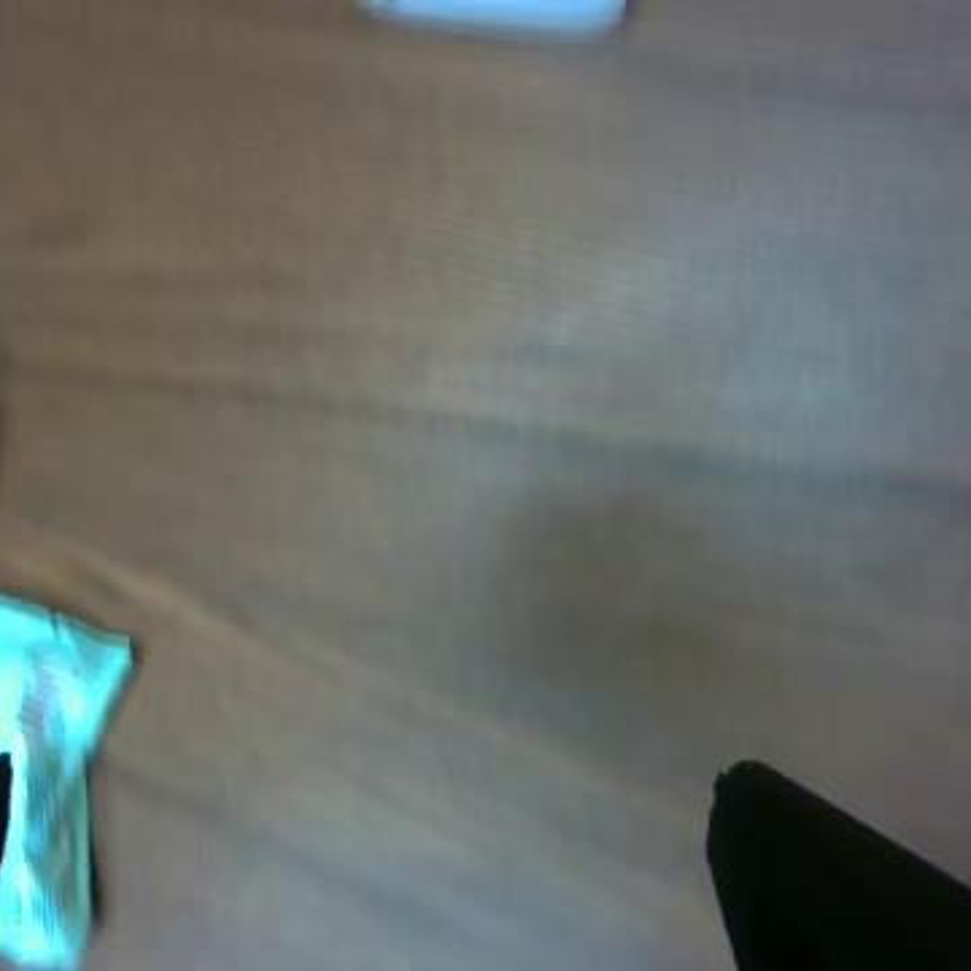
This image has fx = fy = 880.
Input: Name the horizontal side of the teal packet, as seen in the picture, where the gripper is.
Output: right
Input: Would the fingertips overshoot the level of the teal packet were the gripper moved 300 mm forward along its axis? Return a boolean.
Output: True
